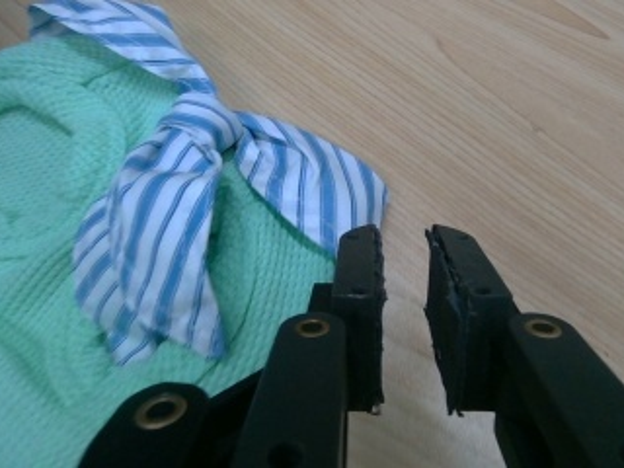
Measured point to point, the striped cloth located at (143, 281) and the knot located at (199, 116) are 0.049 meters apart.
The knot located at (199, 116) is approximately 0.020 meters in width.
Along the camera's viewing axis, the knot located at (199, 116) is 0.121 meters out.
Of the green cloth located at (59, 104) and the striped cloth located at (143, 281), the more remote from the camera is the green cloth.
